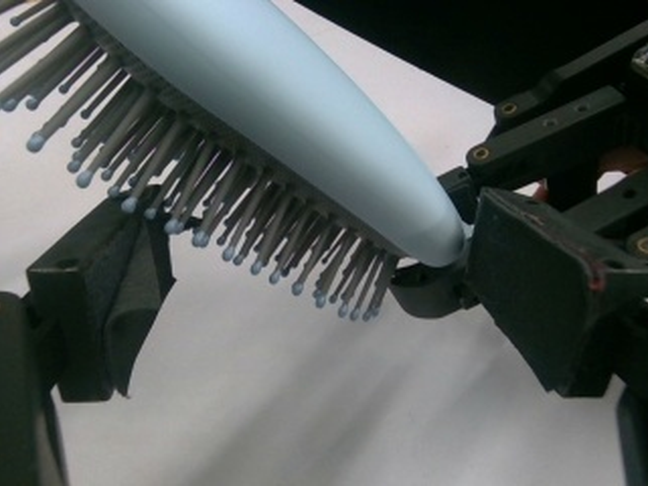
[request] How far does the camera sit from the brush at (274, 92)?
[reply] 7.9 cm
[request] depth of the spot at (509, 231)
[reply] 8.8 cm
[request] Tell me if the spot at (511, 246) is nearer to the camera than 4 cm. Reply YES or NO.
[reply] NO
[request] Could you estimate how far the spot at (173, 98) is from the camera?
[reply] 8.0 cm
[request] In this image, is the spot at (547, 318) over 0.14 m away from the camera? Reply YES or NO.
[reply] NO
